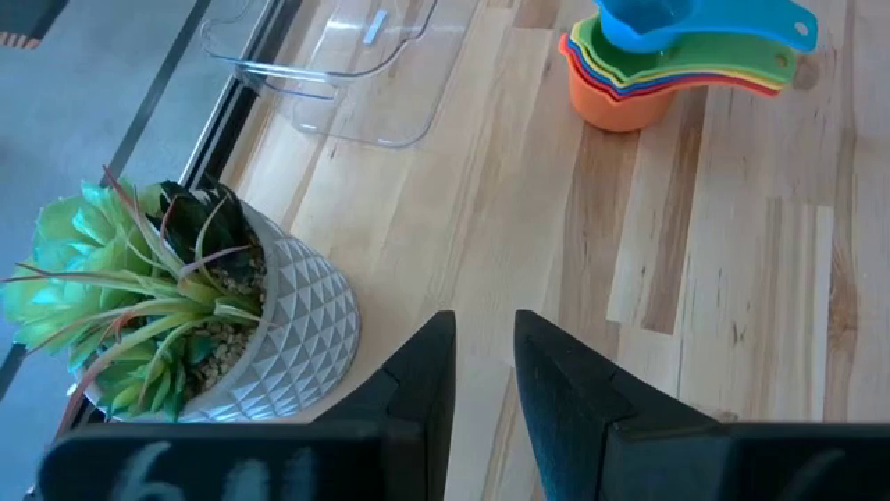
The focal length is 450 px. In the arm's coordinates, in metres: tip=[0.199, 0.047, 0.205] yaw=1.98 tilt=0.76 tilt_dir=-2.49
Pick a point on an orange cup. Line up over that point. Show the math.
Orange cup: pixel (626, 116)
Spot straight below the gripper: (533, 400)
Gap right in the picture ≈ 0.083 m
Gap up in the picture ≈ 0.195 m
Picture right, in the arm's axes = (cos(yaw), sin(yaw)) = (cos(1.98), sin(1.98)) = (-0.398, 0.917)
Picture up, in the arm's axes = (-sin(yaw), cos(yaw)) = (-0.917, -0.398)
Move = gap right × picture right + gap up × picture up = 0.083 × (-0.398, 0.917) + 0.195 × (-0.917, -0.398) = (-0.212, -0.001) m
Goal = tip + move = (0.199, 0.047) + (-0.212, -0.001) = (-0.013, 0.046) m
Distance to move = √((-0.212)² + (-0.001)²) = 0.212 m
Lined up before the move (within 0.02 m)? 0.212 ≥ 0.02, so no
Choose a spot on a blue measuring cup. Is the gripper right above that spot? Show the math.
Blue measuring cup: pixel (644, 22)
Spot straight below the gripper: (533, 400)
Gap right in the picture ≈ 0.091 m
Gap up in the picture ≈ 0.225 m
Picture right, in the arm's axes = (cos(yaw), sin(yaw)) = (cos(1.98), sin(1.98)) = (-0.398, 0.917)
Picture up, in the arm's axes = (-sin(yaw), cos(yaw)) = (-0.917, -0.398)
Move = gap right × picture right + gap up × picture up = 0.091 × (-0.398, 0.917) + 0.225 × (-0.917, -0.398) = (-0.243, -0.006) m
Goal = tip + move = (0.199, 0.047) + (-0.243, -0.006) = (-0.044, 0.041) m
Distance to move = √((-0.243)² + (-0.006)²) = 0.243 m
Lined up (within 0.02 m)? 0.243 ≥ 0.02, so no
